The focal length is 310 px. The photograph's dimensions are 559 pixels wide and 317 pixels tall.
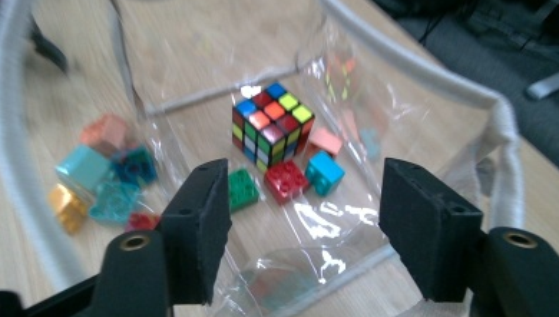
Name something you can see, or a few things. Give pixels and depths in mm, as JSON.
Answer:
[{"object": "green brick", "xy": [242, 190], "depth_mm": 281}, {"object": "red brick", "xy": [285, 180], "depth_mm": 294}, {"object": "blue brick", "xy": [324, 172], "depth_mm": 289}]

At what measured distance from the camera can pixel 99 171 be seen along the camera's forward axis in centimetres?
28.1

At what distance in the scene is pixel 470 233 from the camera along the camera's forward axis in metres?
0.07

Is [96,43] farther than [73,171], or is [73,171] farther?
[96,43]

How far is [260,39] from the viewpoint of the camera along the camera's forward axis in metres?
0.42

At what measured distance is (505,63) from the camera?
4.884 ft

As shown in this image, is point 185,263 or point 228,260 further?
point 228,260

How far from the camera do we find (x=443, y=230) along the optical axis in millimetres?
70

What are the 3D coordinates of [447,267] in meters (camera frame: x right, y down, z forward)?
(0.039, 0.025, 0.071)

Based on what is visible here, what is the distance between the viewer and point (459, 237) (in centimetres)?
6.9

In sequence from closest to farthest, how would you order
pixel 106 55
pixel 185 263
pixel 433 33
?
pixel 185 263
pixel 106 55
pixel 433 33

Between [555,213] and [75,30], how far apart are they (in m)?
0.60

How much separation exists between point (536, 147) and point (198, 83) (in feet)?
4.66

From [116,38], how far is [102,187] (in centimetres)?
13.2

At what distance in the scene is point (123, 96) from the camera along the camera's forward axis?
349 millimetres

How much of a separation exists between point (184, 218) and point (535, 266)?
2.70 inches

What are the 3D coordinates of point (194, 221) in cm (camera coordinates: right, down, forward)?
(-1.9, 1.4, 6.9)

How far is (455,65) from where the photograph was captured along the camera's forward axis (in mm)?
1447
